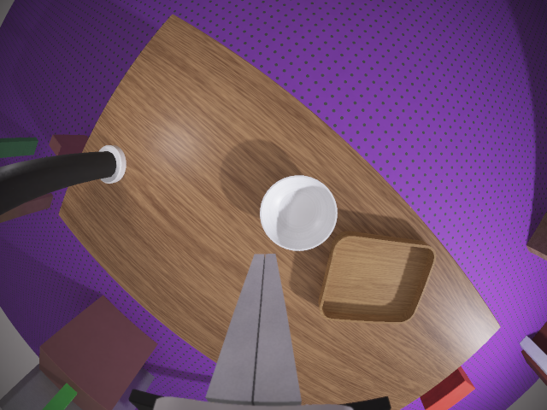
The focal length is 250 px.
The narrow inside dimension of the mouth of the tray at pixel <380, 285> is 7.4 inches.
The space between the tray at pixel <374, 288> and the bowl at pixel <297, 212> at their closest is 1.0 inches.
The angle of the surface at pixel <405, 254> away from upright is 90°.
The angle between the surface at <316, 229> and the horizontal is 44°.
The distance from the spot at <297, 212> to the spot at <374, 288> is 9.7 inches.
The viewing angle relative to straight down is 12°.
